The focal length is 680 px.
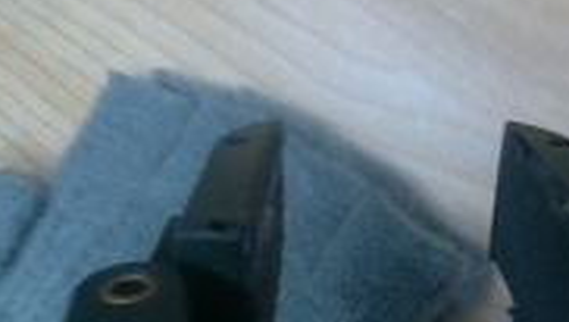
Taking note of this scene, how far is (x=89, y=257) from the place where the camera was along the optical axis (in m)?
0.138

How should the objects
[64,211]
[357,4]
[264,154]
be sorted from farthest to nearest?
1. [357,4]
2. [64,211]
3. [264,154]

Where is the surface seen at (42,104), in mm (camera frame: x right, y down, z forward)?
(-65, -15, 186)

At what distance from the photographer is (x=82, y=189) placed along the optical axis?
0.492 feet

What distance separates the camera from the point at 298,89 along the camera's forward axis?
0.170m

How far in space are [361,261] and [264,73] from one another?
0.077 meters

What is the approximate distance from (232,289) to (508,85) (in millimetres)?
106

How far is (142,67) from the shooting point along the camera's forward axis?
0.184 metres

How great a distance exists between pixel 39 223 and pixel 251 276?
92mm

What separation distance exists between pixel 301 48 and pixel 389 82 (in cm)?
2.5

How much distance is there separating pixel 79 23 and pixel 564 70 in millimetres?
130

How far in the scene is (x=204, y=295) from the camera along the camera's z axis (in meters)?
0.074

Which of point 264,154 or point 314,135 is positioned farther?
point 314,135

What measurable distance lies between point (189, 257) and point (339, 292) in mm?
49

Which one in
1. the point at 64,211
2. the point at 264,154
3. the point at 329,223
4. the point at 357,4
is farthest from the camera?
the point at 357,4

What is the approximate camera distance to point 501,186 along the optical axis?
0.105 m

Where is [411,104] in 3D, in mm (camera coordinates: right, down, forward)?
(30, -13, 161)

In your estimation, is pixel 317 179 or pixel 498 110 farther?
pixel 498 110

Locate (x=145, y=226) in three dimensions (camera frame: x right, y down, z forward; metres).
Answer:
(-0.028, 0.013, 0.139)

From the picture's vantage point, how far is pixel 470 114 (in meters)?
0.156

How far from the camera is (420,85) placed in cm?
16.2

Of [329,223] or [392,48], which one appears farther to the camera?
[392,48]

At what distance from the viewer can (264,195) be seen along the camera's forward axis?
0.274ft
